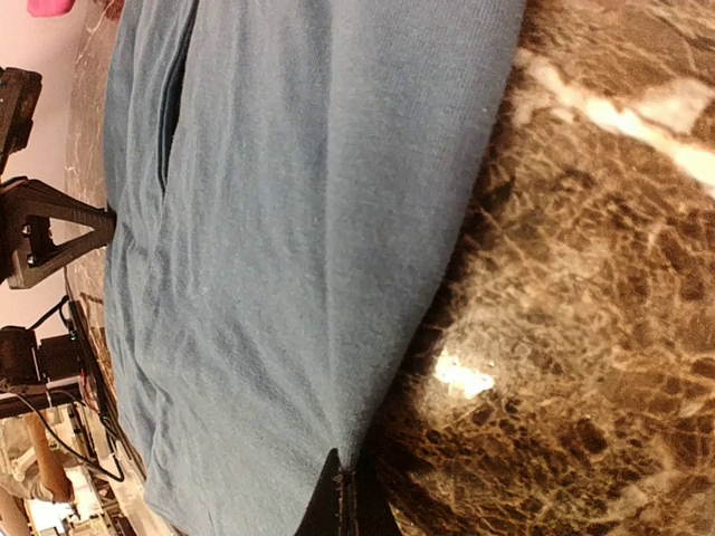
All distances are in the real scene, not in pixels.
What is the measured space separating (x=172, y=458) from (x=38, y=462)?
1.32m

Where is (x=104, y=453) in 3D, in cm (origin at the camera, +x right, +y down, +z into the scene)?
(-48.2, 36.7, 59.3)

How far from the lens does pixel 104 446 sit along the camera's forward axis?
0.55 m

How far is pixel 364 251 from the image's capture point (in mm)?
75

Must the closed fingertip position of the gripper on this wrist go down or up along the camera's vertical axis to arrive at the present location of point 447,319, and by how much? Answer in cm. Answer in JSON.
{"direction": "up", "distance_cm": 4.2}

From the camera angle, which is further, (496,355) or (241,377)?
(241,377)

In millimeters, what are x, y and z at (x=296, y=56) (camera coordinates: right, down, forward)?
(-13, -54, 86)

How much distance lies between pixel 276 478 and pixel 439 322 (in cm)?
8.6

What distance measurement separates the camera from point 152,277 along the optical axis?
6.50 inches

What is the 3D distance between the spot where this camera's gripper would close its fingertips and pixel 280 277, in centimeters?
5.3

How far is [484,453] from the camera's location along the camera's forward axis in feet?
0.23

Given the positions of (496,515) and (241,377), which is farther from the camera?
(241,377)

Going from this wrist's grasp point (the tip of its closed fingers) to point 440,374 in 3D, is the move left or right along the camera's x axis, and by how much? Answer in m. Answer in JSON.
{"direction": "right", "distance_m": 0.019}

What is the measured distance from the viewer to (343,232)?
77 mm

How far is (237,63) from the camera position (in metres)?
0.10

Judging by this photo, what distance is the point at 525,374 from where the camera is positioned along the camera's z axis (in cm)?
6.3

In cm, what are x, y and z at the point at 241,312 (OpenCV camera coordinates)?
(-3.3, 1.3, 11.5)

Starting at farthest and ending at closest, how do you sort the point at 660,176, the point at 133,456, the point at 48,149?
the point at 48,149 → the point at 133,456 → the point at 660,176

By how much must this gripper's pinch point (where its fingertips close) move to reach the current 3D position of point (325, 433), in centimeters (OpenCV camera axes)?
(-0.6, -0.8, 0.2)

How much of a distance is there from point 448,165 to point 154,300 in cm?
15.3

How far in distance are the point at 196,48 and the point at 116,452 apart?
49.9 cm

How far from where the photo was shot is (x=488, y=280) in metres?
0.07

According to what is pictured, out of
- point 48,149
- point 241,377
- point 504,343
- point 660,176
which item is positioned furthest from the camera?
point 48,149

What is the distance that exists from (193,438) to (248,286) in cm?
10.2

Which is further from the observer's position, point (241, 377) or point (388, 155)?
point (241, 377)

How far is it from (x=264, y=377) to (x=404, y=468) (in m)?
0.05

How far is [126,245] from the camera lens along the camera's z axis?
0.20 meters
